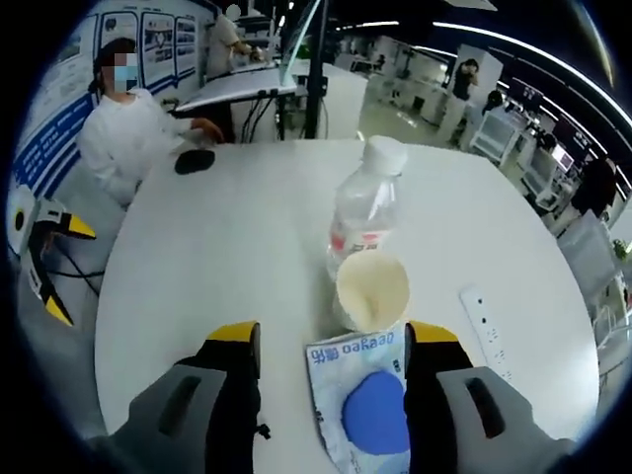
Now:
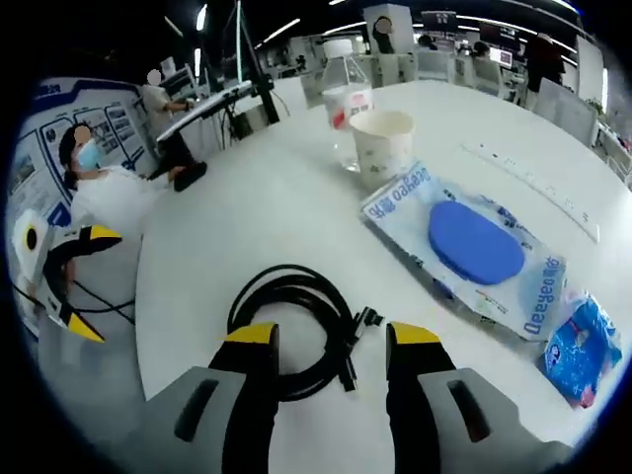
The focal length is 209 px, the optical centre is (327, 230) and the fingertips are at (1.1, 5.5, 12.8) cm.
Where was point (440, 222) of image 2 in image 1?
[364, 393]
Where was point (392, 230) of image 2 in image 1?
[319, 382]
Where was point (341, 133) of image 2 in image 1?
[334, 255]
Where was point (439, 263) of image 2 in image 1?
[338, 422]
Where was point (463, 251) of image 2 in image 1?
[362, 424]
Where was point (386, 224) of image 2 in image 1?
[318, 373]
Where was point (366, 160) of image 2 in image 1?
[340, 299]
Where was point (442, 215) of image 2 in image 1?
[373, 386]
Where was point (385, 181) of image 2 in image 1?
[346, 328]
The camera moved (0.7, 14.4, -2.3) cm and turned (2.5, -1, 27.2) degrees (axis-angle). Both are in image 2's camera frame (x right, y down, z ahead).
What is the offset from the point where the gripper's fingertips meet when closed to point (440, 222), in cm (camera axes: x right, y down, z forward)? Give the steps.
Same point in image 1: (364, 393)
Lens distortion: too large to triangulate
Estimated depth ≈ 17.5 cm
Right of the camera ≈ 10.6 cm
Down from the camera ≈ -0.7 cm
From the fingertips = (right, down, depth) − fingertips = (10.6, -0.7, 17.5) − (1.1, 5.5, 12.8) = (9.5, -6.2, 4.7) cm
If I closed now, would that point be between the fingertips? no
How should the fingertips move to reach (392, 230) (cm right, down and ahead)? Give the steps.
Same point in image 1: (319, 382)
Lens distortion: too large to triangulate
Estimated depth ≈ 18.5 cm
Right of the camera = (x − centre x) × depth ÷ focal length = (392 − 327) × 18.5 ÷ 209 = 5.8 cm
Down from the camera = (y − centre y) × depth ÷ focal length = (230 − 230) × 18.5 ÷ 209 = 0.0 cm
From the fingertips = (right, down, depth) − fingertips = (5.8, 0.0, 18.5) − (1.1, 5.5, 12.8) = (4.7, -5.5, 5.7) cm
If I closed now, would that point be between the fingertips? no
